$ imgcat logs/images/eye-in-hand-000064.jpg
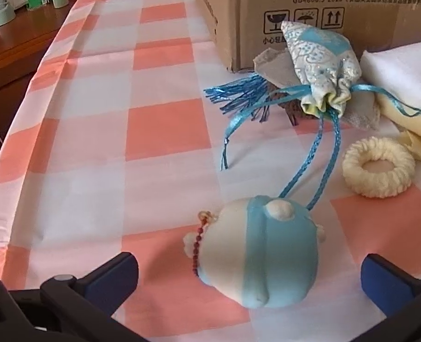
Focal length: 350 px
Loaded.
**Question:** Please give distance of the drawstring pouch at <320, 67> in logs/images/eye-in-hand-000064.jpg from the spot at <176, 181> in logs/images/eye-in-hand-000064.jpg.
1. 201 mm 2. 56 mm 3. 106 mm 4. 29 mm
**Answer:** 3. 106 mm

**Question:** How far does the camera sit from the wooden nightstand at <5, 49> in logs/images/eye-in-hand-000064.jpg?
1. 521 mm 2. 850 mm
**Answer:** 1. 521 mm

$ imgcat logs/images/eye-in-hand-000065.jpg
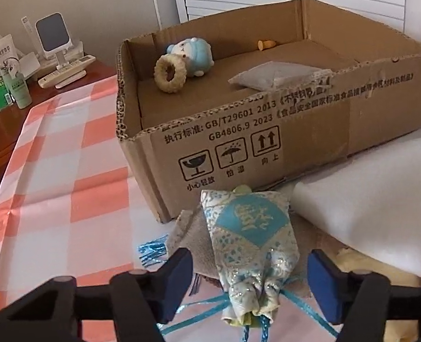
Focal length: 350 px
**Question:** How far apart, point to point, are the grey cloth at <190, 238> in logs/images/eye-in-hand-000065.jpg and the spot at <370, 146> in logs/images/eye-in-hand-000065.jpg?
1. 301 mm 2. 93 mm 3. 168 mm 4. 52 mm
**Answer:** 3. 168 mm

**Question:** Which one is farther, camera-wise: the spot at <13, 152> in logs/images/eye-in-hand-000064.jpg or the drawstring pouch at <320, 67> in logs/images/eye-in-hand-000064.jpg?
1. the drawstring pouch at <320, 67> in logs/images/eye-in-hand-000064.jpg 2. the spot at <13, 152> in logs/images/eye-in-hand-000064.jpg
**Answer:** 2. the spot at <13, 152> in logs/images/eye-in-hand-000064.jpg

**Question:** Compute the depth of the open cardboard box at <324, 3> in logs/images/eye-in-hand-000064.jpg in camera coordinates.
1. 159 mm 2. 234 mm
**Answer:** 2. 234 mm

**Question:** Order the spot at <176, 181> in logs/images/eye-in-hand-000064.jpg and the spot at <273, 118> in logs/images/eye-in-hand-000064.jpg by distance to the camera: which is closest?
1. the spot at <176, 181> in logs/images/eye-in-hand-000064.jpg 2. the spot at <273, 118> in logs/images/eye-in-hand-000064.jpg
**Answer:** 1. the spot at <176, 181> in logs/images/eye-in-hand-000064.jpg

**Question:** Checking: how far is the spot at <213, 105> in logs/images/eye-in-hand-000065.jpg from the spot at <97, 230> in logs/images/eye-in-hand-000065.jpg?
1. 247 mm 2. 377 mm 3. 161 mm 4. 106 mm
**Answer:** 3. 161 mm

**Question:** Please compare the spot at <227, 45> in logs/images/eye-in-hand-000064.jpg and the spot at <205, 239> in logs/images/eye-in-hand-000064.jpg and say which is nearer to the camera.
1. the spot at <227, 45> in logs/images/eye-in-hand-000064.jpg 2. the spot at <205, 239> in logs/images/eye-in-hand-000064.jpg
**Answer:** 2. the spot at <205, 239> in logs/images/eye-in-hand-000064.jpg

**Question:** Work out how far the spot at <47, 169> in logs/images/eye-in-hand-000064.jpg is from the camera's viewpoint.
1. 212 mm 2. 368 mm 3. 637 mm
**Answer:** 1. 212 mm

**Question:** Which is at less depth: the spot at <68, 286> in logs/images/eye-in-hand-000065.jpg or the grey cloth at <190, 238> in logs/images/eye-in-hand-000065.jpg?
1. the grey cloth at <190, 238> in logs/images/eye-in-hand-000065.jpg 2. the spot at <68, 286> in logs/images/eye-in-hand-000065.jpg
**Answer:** 2. the spot at <68, 286> in logs/images/eye-in-hand-000065.jpg

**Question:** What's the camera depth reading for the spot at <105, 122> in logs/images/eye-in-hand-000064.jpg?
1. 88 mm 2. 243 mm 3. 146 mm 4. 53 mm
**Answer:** 2. 243 mm

